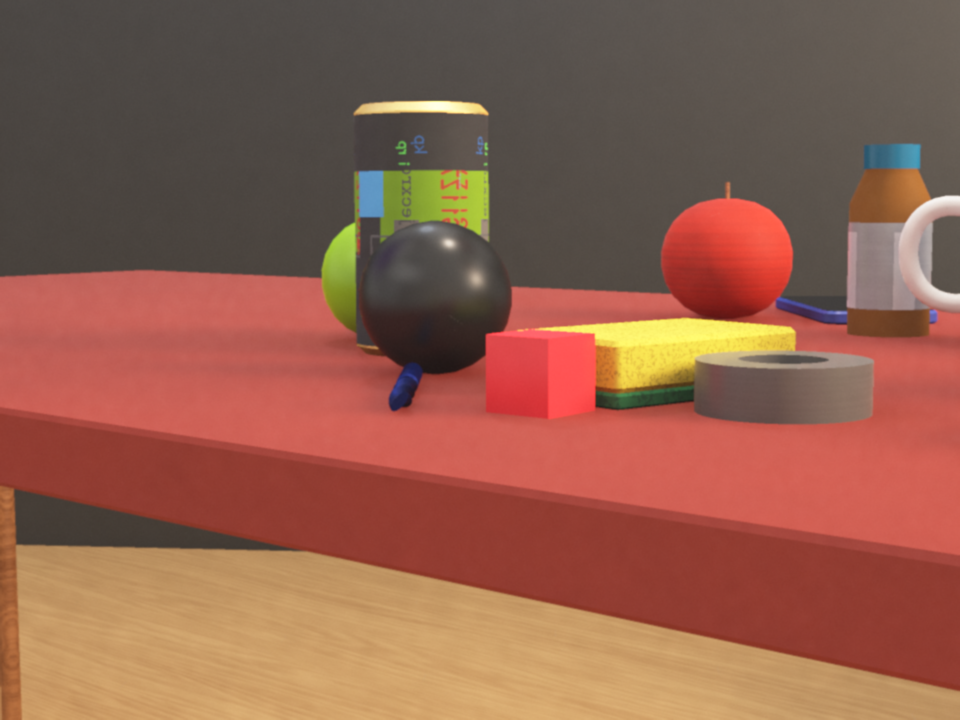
<question>Of the block at (540, 373) and the spot at pixel (150, 205), which one is farther from the camera?</question>
<answer>The spot at pixel (150, 205).</answer>
<question>Of the spot at pixel (599, 369) and the spot at pixel (323, 119), which one is farther from the camera?</question>
<answer>The spot at pixel (323, 119).</answer>
<question>Of the ball at (434, 296) and the spot at pixel (653, 139), which one is farther from the camera?</question>
<answer>The spot at pixel (653, 139).</answer>
<question>Of the spot at pixel (767, 193) and the spot at pixel (894, 209), which one is farther from the camera?</question>
<answer>The spot at pixel (767, 193).</answer>
